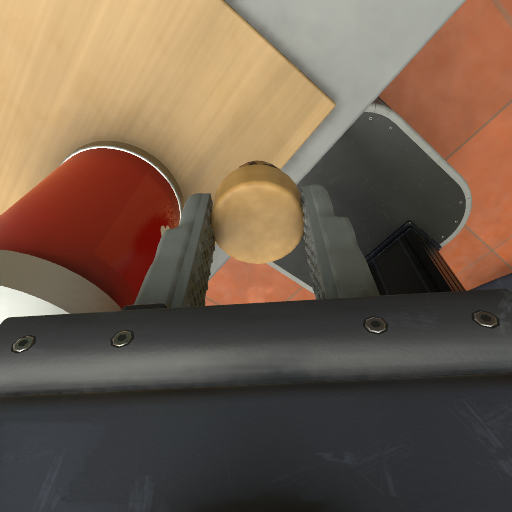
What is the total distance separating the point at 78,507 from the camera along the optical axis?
0.05 m

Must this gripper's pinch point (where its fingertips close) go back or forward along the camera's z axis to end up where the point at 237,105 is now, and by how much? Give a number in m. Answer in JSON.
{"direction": "forward", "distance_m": 0.120}

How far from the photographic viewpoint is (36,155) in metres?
0.31

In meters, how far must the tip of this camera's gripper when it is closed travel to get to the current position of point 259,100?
0.15

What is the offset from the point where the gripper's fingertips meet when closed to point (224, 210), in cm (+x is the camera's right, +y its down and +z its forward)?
(-1.3, 0.3, -1.6)

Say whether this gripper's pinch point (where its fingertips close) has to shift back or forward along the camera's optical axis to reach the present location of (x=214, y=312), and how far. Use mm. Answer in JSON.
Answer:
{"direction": "back", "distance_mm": 85}

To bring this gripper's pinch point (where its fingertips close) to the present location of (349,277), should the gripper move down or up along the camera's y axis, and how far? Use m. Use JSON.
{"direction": "down", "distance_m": 0.027}

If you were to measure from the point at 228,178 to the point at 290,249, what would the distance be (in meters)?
0.04

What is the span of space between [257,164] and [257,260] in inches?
1.74

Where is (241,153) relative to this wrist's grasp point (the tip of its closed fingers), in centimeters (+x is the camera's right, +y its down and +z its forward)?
(-1.3, -6.5, 14.2)

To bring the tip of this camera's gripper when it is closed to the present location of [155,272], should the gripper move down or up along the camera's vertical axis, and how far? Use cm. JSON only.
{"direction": "down", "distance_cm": 2.6}

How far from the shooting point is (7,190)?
32.7 cm

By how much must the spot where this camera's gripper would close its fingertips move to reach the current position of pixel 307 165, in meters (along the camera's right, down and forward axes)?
(0.045, -0.059, 0.158)

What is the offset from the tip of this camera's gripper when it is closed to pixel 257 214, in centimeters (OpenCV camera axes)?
(0.0, 0.4, -1.5)

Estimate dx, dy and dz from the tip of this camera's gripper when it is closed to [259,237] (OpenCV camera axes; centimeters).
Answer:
(0.1, 1.3, -0.9)

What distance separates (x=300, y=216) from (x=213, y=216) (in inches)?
1.40

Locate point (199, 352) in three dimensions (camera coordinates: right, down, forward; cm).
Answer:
(-1.1, 1.8, 6.9)

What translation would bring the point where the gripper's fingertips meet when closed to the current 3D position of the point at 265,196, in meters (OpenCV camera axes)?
(0.003, -0.003, -0.020)

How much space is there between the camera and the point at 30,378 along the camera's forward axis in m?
0.07

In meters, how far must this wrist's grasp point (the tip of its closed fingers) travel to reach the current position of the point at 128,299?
0.09
